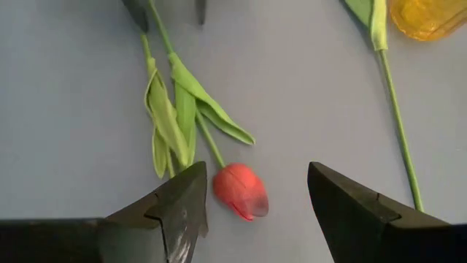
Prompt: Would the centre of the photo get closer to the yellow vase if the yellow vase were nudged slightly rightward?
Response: no

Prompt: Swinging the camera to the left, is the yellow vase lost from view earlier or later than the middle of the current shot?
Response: earlier

